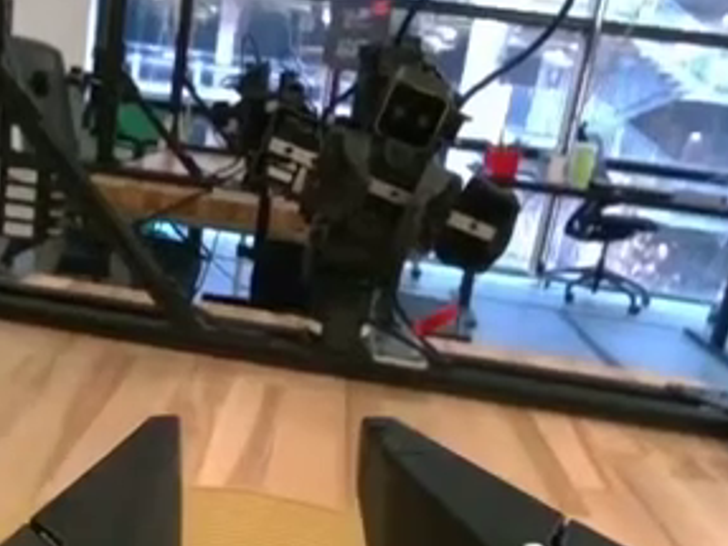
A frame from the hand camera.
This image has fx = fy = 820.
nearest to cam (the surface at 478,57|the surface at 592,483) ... The surface at 592,483.
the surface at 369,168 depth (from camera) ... 61cm.
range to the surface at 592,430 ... 76cm.
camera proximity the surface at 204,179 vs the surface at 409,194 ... The surface at 409,194.
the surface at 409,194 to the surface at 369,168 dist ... 3cm.
